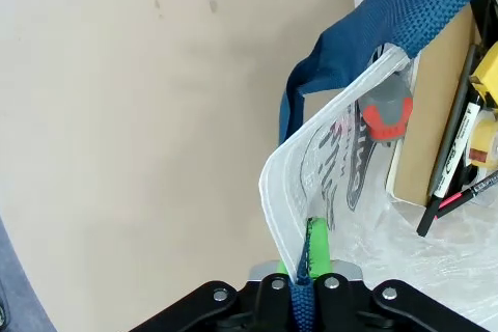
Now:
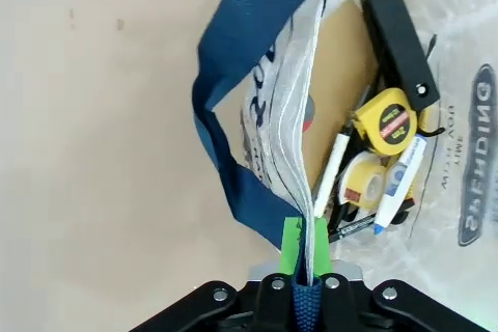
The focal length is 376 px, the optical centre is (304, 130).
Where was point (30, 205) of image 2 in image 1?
[140, 200]
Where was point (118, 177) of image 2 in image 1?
[236, 155]
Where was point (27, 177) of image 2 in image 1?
[135, 171]
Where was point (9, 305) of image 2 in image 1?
[122, 311]
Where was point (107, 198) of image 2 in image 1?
[225, 179]
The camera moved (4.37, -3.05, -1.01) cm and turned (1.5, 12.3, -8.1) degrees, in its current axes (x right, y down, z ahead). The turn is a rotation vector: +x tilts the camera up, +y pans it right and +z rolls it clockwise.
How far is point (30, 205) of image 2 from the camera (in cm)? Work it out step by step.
Same point in image 1: (140, 200)
Lens distortion: too large to triangulate
Depth ≈ 33.1 cm
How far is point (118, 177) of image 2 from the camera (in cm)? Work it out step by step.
Same point in image 1: (236, 155)
Lens distortion: too large to triangulate
Depth ≈ 35.6 cm
